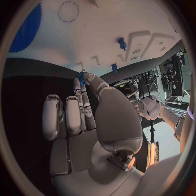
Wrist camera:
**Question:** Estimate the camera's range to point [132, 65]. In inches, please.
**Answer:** roughly 9.1 in

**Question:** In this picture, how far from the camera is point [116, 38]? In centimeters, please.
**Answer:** roughly 7.9 cm

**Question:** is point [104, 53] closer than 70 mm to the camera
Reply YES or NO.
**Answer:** NO

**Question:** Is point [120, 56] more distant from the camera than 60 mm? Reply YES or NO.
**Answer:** YES

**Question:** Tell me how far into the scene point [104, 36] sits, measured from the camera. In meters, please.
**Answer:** roughly 0.074 m

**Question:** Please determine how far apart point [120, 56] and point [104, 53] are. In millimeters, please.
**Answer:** roughly 55 mm

